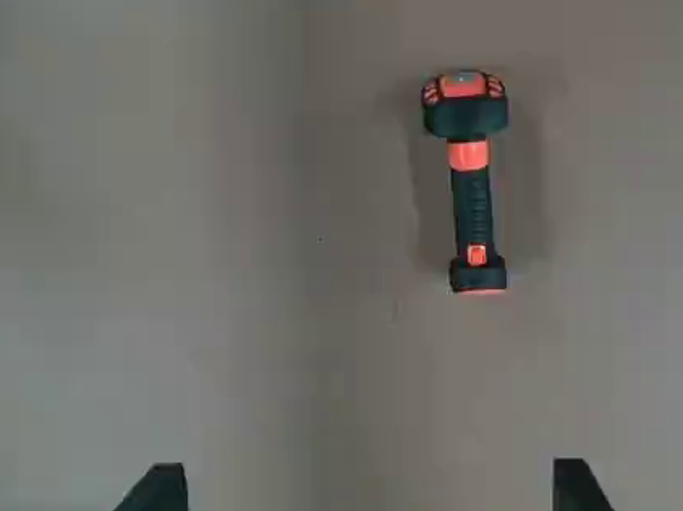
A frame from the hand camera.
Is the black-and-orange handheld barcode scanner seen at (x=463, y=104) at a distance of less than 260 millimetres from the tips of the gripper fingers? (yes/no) No.
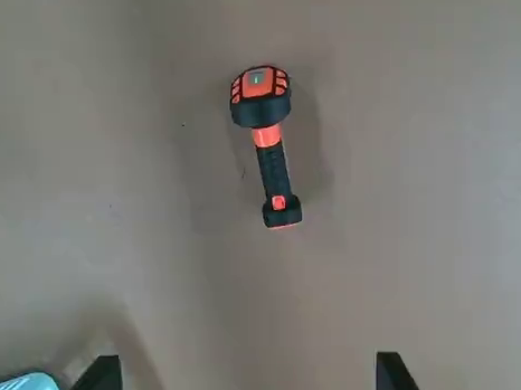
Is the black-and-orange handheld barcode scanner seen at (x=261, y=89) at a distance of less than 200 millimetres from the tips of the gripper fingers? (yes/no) No.
